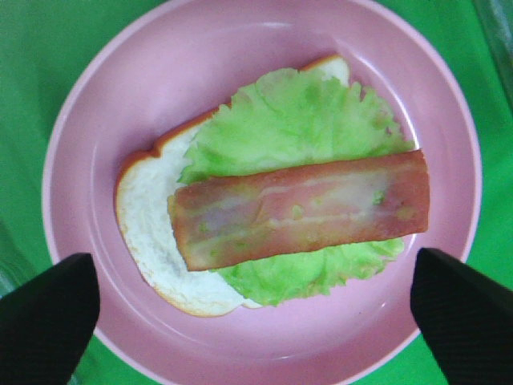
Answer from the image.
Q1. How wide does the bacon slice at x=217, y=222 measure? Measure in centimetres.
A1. 4 cm

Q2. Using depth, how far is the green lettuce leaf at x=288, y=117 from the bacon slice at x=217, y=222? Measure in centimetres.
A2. 6 cm

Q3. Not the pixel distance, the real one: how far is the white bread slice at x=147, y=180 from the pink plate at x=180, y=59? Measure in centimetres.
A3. 6 cm

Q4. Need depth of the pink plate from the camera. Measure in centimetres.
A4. 19 cm

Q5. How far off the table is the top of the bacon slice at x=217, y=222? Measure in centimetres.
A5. 3 cm

